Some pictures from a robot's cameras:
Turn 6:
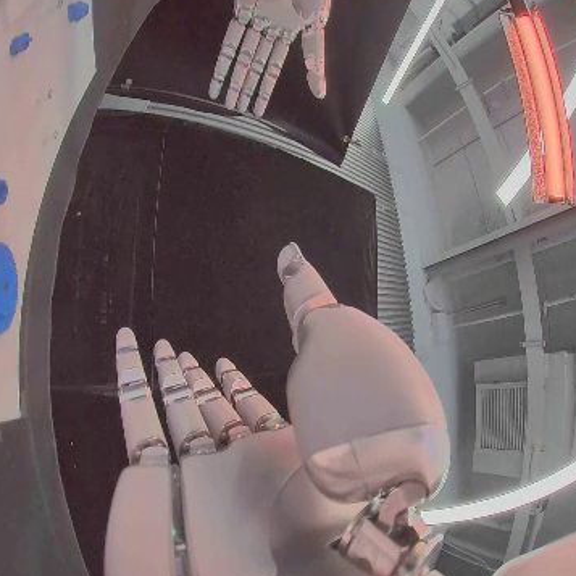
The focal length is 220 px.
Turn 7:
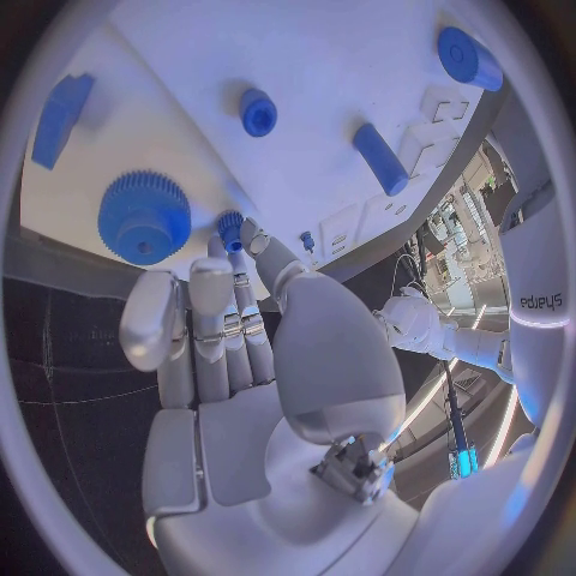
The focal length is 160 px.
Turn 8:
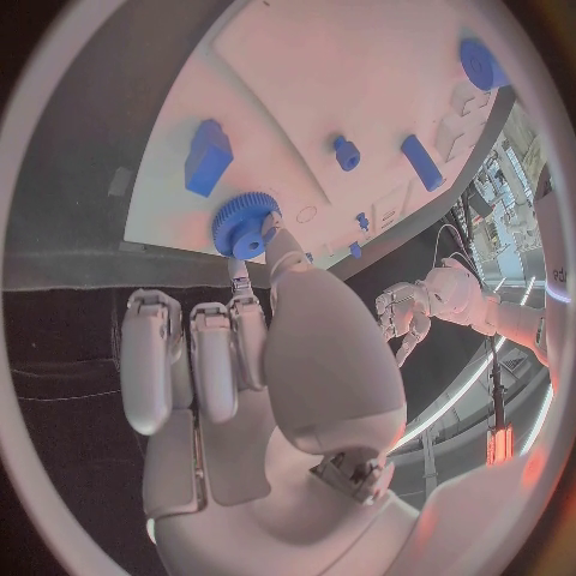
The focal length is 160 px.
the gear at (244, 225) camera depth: 4.5 in.
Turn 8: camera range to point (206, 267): 7.6 in.
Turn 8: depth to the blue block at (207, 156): 2.0 in.
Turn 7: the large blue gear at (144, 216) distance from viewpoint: 2.5 in.
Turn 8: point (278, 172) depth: 4.1 in.
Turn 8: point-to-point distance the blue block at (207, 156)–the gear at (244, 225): 2.5 in.
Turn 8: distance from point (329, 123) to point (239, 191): 2.7 in.
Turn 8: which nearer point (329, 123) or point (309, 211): Point (329, 123).
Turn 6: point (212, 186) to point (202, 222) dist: 4.3 in.
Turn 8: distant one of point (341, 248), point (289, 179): Point (341, 248).
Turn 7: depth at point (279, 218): 5.6 in.
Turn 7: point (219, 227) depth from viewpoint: 4.7 in.
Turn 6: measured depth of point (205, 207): 25.3 in.
